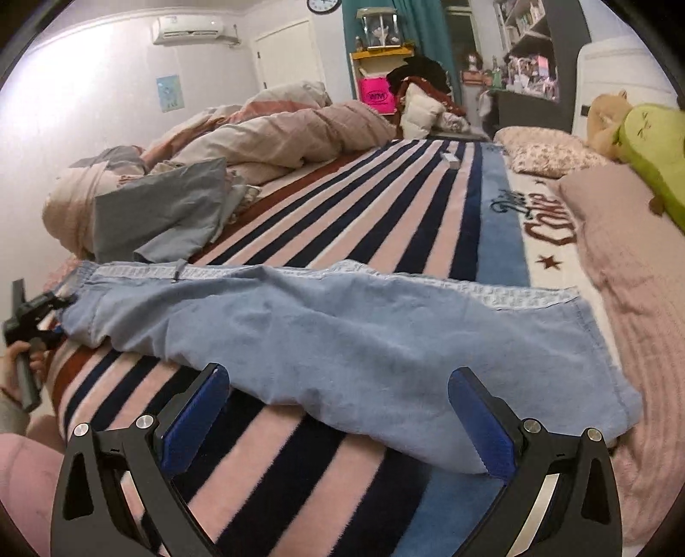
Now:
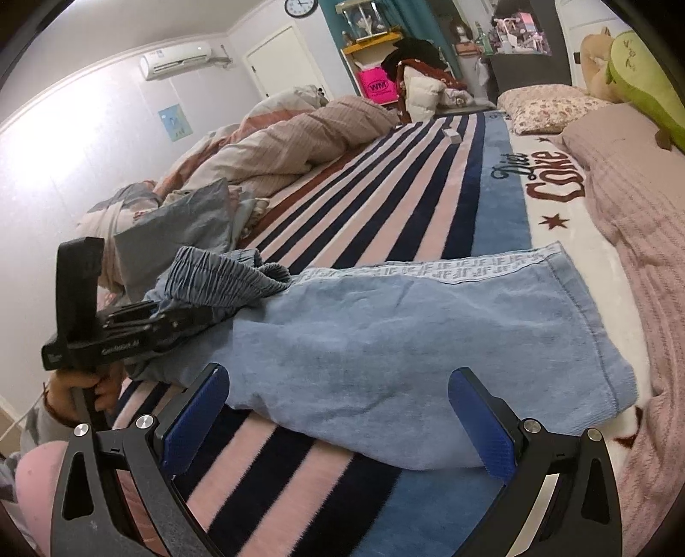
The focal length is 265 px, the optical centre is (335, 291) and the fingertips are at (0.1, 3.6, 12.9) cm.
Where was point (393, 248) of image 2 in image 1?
[400, 262]
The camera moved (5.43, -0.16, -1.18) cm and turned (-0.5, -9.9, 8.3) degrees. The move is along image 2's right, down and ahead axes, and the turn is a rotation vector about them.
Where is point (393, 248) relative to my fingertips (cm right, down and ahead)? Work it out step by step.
Match in image 1: (400, 262)
Lens distortion: small
Corrected for the turn = (400, 262) rotated by (0.5, 9.9, -8.3) degrees = (446, 245)
Parallax in x = 446 - 393 = 53 px
Pixels from centre = 446 - 335 = 111 px
Depth = (focal length * move right - pixels from centre * move ahead) / parallax = (265 * 5.43 - 111 * (-1.18)) / 53 = (1438.95 - (-130.98)) / 53 = 1569.93 / 53 = 29.6 cm
Right of the camera ~ 6.7 cm
Down from the camera ~ -5.0 cm
From the fingertips = (right, down, depth) - fingertips = (6.7, -5.0, 29.6) - (0.1, 3.6, 12.9) = (6.6, -8.6, 16.7) cm
If I closed now, would that point be between the fingertips? no
